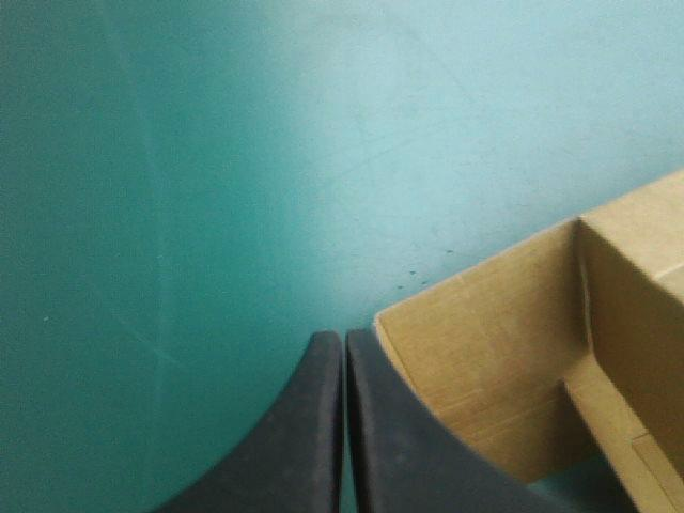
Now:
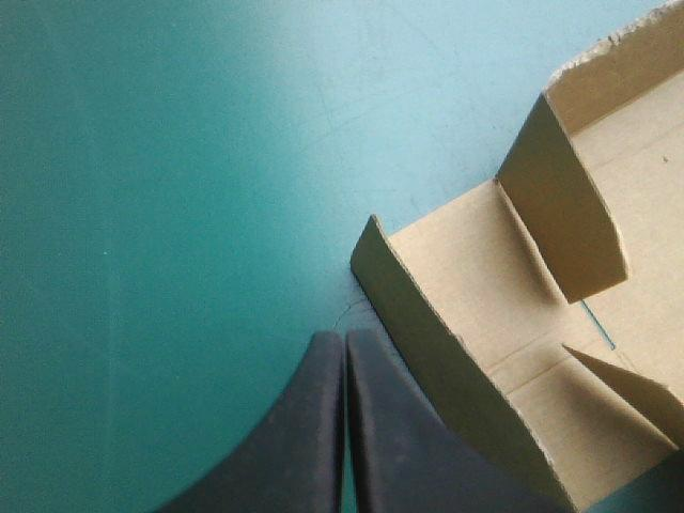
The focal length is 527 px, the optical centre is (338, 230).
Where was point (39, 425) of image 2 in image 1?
[95, 404]
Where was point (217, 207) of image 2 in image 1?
[260, 222]
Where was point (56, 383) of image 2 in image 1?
[111, 367]
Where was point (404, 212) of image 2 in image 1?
[426, 240]
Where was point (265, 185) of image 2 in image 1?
[304, 205]
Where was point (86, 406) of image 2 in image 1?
[137, 390]
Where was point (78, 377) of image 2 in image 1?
[131, 364]
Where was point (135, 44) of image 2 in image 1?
[192, 64]
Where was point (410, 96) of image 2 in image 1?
[439, 135]
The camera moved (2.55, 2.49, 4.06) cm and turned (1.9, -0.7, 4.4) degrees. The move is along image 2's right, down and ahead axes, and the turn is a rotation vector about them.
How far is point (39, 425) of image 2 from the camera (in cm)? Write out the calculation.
Match in image 1: (95, 404)
Lens distortion: small
Corrected for the turn = (95, 404) rotated by (-1.9, 0.7, -4.4) degrees = (115, 441)
Shift in x = 115 − 39 = 76 px
Pixels from centre = 115 − 338 = -223 px
Depth = (focal length × move right − pixels from centre × move ahead) ÷ shift = (527 × 2.55 − (-223) × 4.06) ÷ 76 = (1343.85 − (-905.38)) ÷ 76 = 2249.23 ÷ 76 = 29.6 cm
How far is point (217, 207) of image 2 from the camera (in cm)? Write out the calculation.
Match in image 1: (260, 222)
Lens distortion: small
Corrected for the turn = (260, 222) rotated by (-1.9, 0.7, -4.4) degrees = (267, 245)
Shift in x = 267 − 217 = 50 px
Pixels from centre = 267 − 338 = -71 px
Depth = (focal length × move right − pixels from centre × move ahead) ÷ shift = (527 × 2.55 − (-71) × 4.06) ÷ 50 = (1343.85 − (-288.26)) ÷ 50 = 1632.11 ÷ 50 = 32.6 cm
